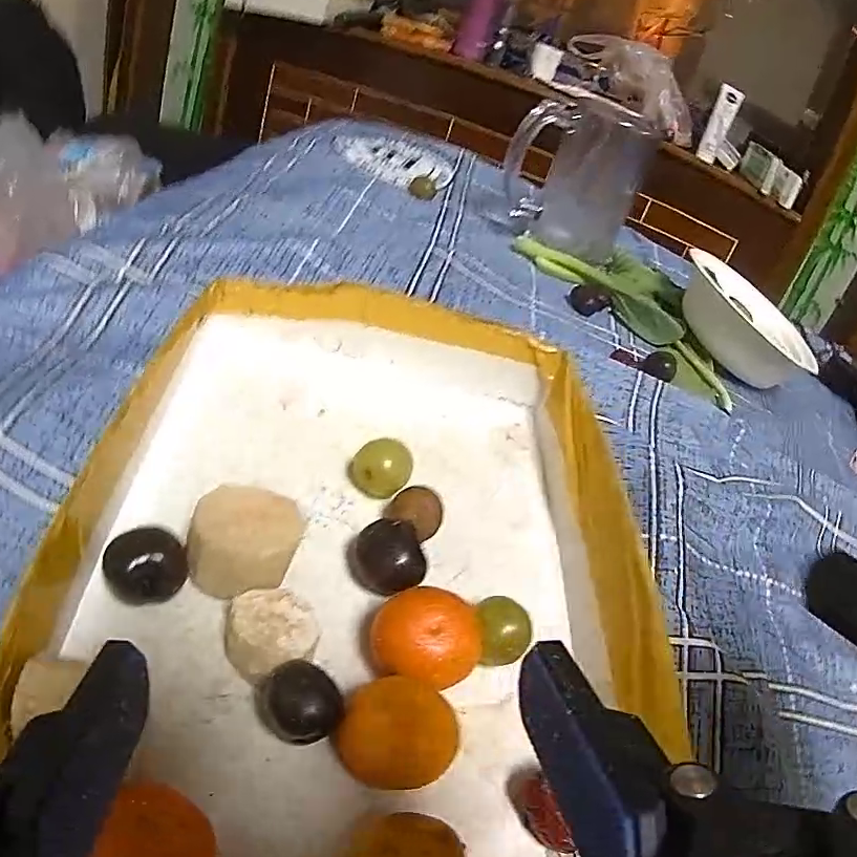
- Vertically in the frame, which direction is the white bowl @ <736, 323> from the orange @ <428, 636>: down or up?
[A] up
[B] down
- [A]
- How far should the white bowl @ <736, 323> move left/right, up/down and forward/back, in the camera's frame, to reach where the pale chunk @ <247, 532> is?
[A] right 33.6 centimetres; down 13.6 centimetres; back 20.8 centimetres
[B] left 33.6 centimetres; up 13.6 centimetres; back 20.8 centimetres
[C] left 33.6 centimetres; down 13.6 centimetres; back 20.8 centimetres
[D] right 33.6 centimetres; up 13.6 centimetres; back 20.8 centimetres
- [C]
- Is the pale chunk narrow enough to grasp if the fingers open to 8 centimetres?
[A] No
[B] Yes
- [B]
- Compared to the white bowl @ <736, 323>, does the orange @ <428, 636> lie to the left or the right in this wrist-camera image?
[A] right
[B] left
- [B]
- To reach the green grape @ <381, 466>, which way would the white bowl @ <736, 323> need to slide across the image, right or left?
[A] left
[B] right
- [A]
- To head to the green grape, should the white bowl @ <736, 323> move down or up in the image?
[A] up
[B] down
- [B]
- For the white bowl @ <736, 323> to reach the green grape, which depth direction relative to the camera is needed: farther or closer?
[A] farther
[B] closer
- [B]
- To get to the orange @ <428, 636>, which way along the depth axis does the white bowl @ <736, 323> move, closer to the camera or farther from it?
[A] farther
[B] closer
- [B]
